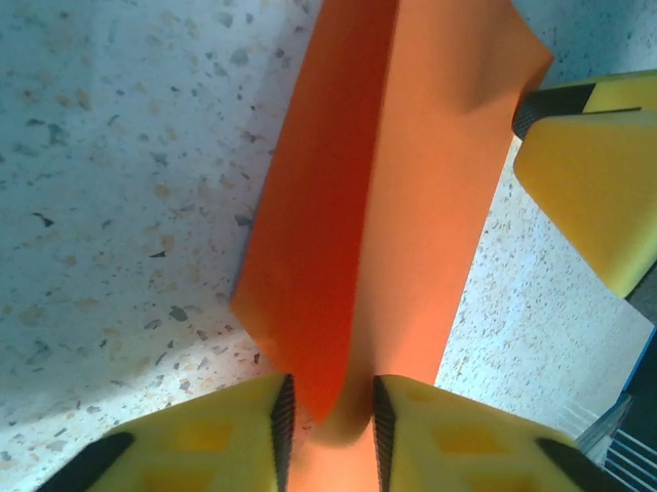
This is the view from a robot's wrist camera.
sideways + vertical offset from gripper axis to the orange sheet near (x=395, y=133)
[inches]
right 0.6; up 2.0
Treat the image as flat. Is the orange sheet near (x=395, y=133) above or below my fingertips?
above
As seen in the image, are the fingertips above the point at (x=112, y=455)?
yes
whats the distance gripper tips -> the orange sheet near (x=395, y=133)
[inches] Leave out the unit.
2.7
